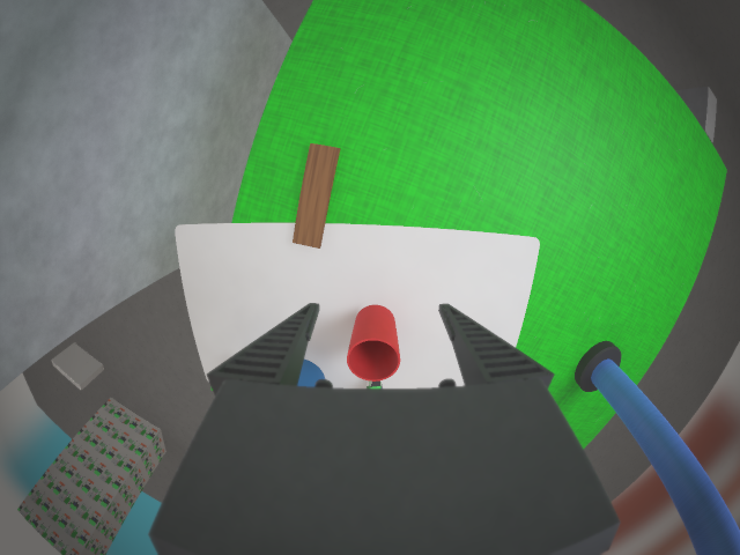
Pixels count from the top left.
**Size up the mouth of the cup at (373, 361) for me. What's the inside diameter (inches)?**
1.9

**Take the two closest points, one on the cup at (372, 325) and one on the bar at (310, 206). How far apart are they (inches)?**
3.4

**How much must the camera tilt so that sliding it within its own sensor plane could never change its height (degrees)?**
20

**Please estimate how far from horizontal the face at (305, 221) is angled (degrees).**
0

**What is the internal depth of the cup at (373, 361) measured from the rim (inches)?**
2.9

